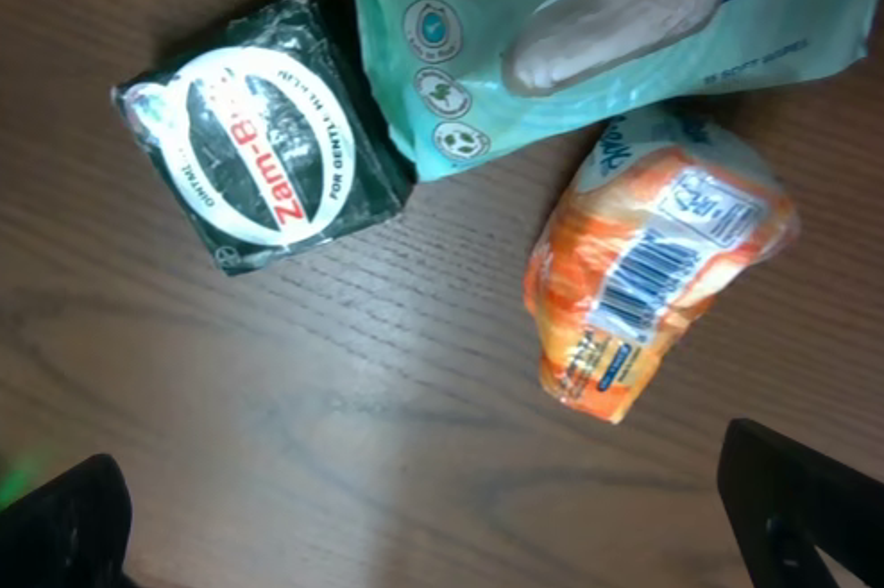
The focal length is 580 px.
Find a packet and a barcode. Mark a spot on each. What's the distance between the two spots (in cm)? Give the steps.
Packet: at (673, 213), depth ≈ 12.1 cm
Barcode: at (654, 270), depth ≈ 12.8 cm
Offset across the image ≈ 1.2 cm
Depth offset = 12.8 - 12.1 = 0.7 cm
Total distance = sqrt(offset across the image^2 + depth offset^2) = sqrt(1.2^2 + 0.7^2) = 1.4 cm
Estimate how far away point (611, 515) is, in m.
0.238
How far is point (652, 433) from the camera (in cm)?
21.5
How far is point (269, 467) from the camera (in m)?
0.254
